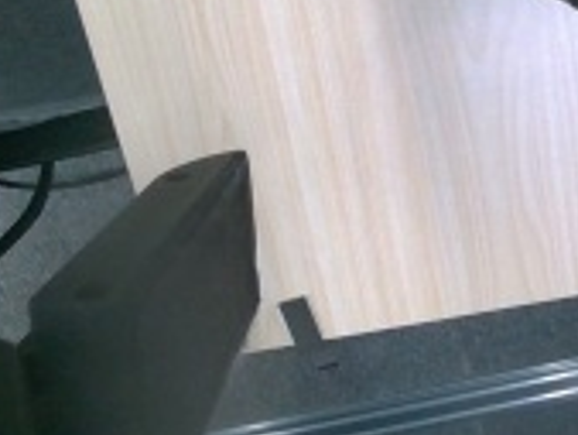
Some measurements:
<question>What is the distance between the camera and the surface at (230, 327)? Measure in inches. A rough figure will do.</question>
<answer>4 in.</answer>
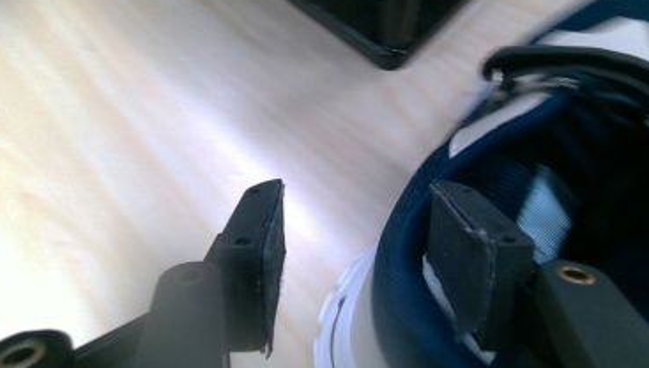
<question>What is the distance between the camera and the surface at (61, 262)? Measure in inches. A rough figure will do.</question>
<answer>7 in.</answer>
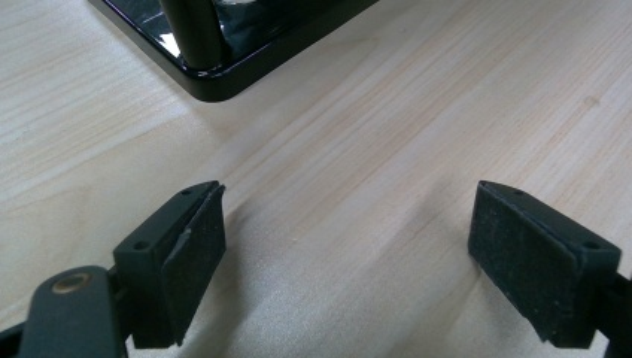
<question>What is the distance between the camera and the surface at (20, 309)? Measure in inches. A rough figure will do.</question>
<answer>4 in.</answer>
